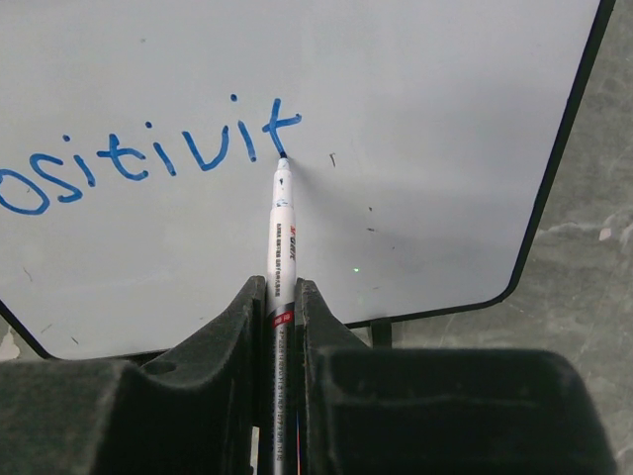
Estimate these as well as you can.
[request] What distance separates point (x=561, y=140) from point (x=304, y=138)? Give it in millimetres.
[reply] 119 mm.
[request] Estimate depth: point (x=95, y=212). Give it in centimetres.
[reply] 19.3 cm.
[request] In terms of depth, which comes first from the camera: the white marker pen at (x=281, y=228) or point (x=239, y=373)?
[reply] Point (x=239, y=373).
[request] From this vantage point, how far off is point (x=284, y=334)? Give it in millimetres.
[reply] 123 mm.
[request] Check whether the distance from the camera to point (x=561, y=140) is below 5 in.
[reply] No.
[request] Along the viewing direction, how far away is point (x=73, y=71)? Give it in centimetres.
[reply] 15.3 cm.
